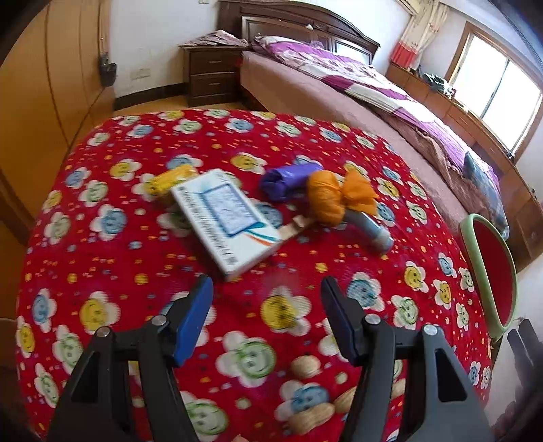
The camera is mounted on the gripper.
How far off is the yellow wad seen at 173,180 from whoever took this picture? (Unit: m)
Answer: 0.17 m.
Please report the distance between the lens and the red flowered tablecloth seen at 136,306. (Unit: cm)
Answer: 12 cm.
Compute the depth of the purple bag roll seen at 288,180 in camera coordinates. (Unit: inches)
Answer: 7 in.
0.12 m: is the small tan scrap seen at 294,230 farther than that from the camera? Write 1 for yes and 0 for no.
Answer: 1
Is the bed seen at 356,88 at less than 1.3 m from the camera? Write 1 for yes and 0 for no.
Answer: 1
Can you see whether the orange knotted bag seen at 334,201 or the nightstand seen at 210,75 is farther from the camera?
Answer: The nightstand.
